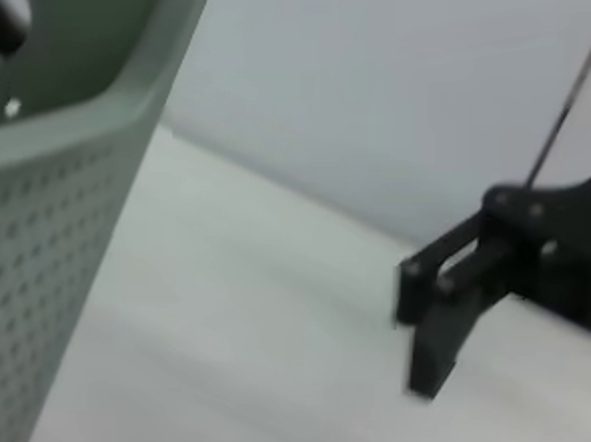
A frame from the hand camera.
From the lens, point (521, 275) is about 15 inches away.
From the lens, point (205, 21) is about 35 inches away.
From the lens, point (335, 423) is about 21 inches away.
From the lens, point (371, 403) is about 23 inches away.
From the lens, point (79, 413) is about 18 inches away.
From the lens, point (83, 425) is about 18 inches away.
